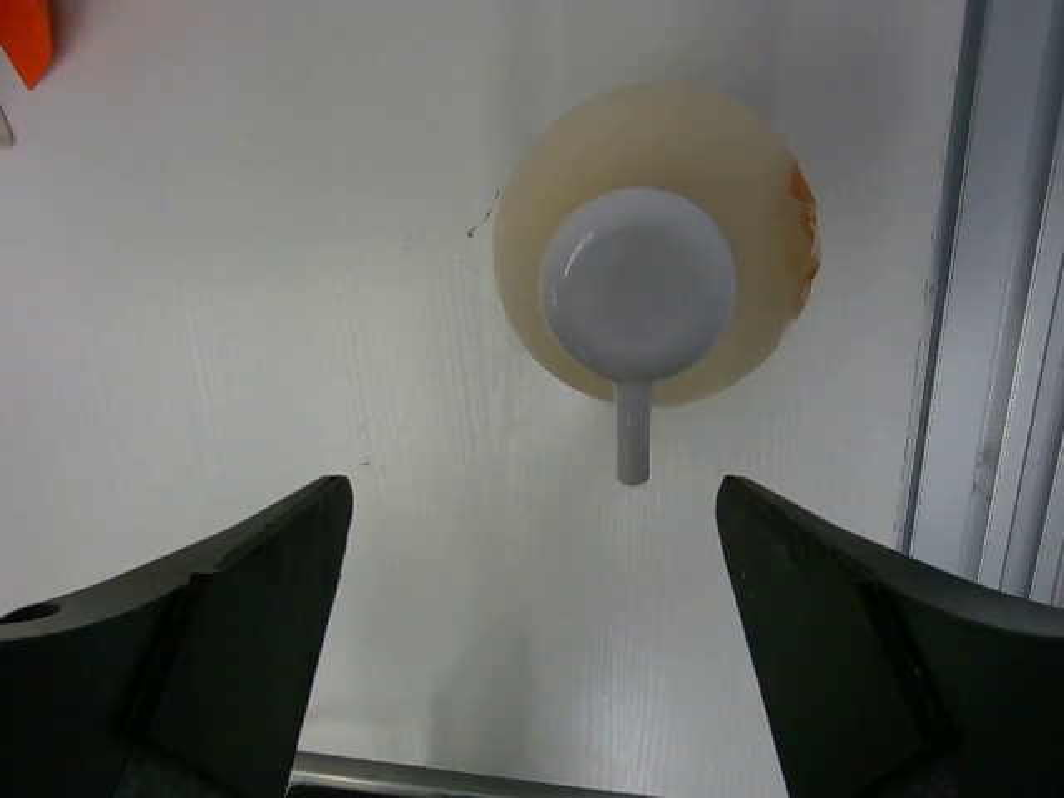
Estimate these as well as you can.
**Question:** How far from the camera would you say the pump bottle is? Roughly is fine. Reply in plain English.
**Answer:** 10 centimetres, roughly.

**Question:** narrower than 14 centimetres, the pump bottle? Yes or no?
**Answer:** yes

